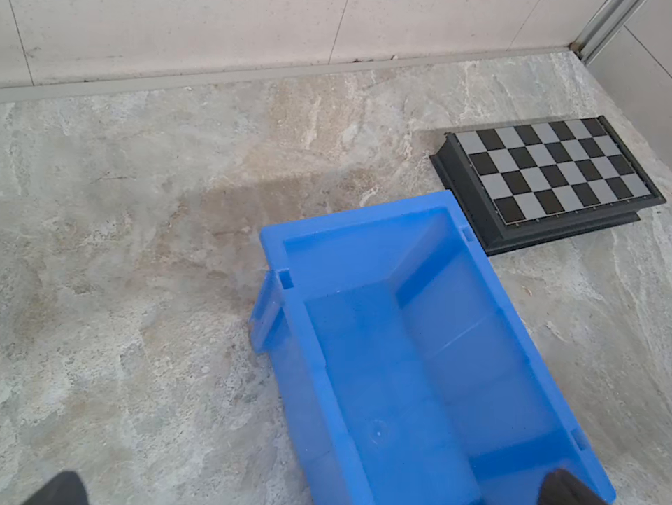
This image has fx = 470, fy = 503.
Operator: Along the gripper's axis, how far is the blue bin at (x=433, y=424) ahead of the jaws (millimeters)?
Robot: About 203 mm.
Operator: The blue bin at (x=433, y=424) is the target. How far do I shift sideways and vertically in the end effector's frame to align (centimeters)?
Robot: 9.0 cm right and 23.3 cm down.
